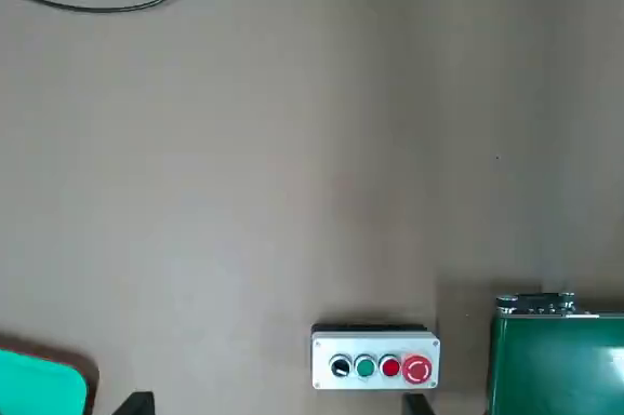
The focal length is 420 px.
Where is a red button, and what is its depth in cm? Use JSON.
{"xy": [415, 366], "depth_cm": 54.6}
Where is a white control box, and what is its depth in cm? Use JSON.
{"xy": [350, 360], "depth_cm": 55.7}
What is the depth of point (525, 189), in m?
0.595
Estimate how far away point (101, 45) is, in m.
0.560
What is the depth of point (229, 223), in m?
0.598
